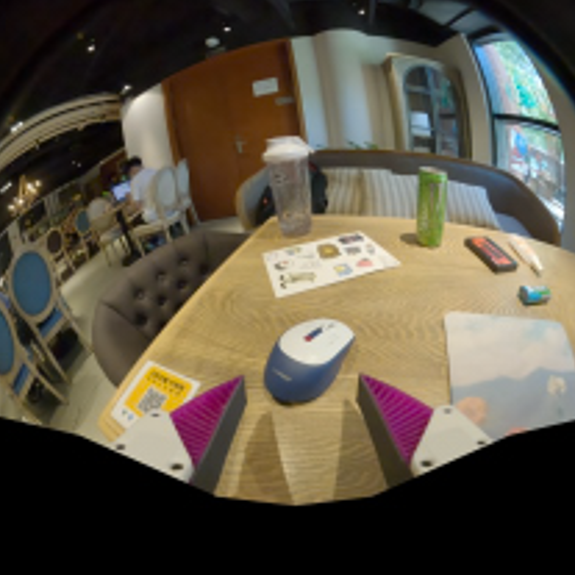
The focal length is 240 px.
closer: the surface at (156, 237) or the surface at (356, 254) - The surface at (356, 254)
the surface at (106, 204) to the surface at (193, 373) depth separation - 2.37m
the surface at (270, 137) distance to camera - 2.70m
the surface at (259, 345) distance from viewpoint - 0.29m
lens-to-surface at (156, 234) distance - 2.69m
